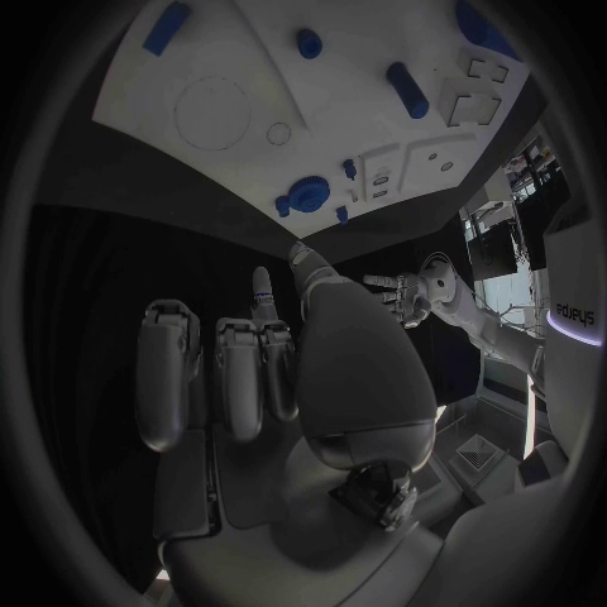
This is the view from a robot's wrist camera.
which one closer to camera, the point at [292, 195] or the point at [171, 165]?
point at [171, 165]
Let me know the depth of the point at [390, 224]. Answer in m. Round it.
0.42
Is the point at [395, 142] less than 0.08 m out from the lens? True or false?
False
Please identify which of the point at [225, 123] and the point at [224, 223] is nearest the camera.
point at [225, 123]
